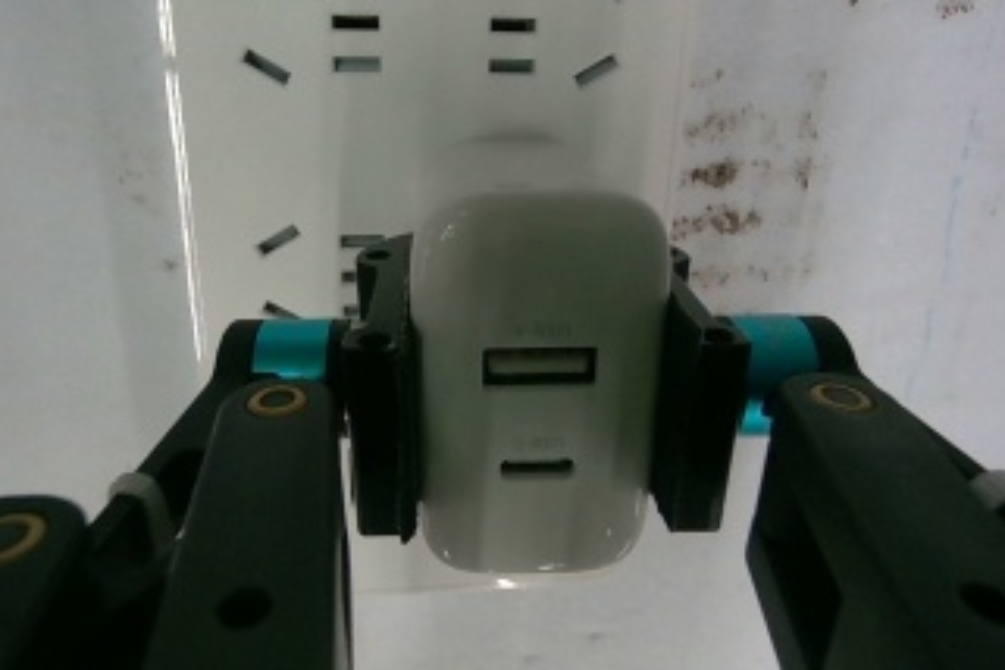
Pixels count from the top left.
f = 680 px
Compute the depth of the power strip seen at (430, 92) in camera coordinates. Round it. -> 11 cm
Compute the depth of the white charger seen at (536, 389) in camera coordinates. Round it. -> 9 cm
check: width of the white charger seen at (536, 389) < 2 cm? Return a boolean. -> False
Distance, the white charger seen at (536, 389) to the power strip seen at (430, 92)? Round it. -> 5 cm
